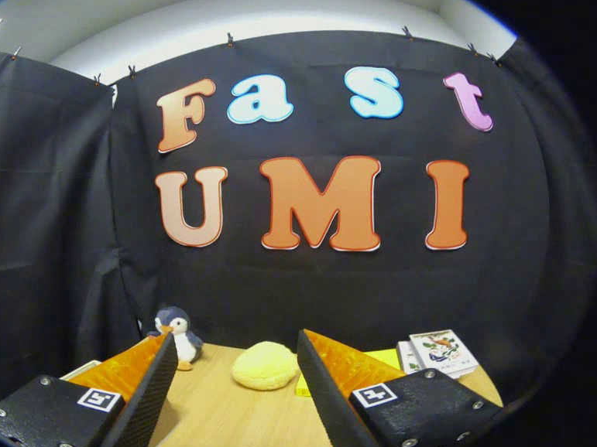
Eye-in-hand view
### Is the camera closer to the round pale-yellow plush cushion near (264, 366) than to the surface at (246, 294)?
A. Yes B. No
A

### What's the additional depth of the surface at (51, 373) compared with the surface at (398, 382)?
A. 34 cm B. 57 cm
A

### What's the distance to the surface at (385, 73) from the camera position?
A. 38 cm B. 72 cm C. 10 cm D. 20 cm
B

